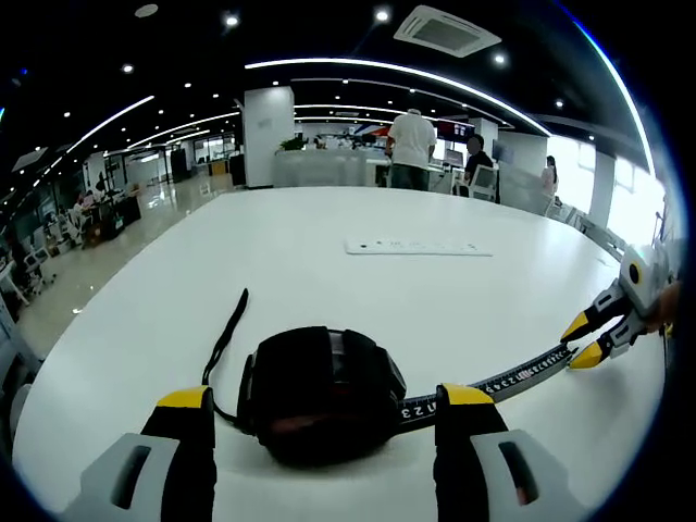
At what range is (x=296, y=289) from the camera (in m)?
0.276

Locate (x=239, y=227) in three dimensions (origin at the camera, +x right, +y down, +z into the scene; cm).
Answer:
(-21.0, -10.5, 46.3)

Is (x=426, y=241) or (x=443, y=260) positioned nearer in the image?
(x=443, y=260)

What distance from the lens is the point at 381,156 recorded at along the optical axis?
370.3 centimetres

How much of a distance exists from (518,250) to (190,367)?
631 mm

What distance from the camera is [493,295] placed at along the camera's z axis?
0.881 feet

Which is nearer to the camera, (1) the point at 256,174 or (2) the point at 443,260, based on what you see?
(2) the point at 443,260

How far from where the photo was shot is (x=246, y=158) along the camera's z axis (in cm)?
455.4

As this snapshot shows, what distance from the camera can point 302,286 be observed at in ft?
0.923

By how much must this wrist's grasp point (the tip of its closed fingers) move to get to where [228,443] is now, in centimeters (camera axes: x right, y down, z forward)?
(-7.8, 5.7, 0.1)

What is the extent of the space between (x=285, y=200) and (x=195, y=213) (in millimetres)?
290

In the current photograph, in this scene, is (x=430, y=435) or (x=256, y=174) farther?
(x=256, y=174)

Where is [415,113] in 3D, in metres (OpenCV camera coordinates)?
(1.073, -2.191, 2.397)

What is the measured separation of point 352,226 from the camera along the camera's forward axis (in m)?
0.467

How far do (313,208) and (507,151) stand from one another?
20.500ft

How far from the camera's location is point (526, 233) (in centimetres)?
55.5

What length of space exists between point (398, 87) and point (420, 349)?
6.202 m

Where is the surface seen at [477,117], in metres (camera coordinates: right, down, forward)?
(4.113, -4.598, 4.539)

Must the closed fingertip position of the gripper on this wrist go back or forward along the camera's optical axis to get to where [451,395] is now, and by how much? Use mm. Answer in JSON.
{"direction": "back", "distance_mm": 38}

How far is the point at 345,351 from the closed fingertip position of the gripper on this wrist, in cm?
3.8

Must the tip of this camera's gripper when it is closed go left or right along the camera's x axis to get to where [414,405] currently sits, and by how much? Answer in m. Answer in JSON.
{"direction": "right", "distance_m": 0.054}

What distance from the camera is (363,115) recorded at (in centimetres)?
523.3

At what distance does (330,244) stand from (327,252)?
34mm

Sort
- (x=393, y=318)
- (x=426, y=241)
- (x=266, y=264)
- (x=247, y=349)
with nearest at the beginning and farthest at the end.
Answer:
(x=247, y=349)
(x=393, y=318)
(x=266, y=264)
(x=426, y=241)

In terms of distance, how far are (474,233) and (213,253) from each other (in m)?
0.569

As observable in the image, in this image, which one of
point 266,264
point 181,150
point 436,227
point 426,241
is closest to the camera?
point 266,264

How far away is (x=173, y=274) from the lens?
0.980 ft
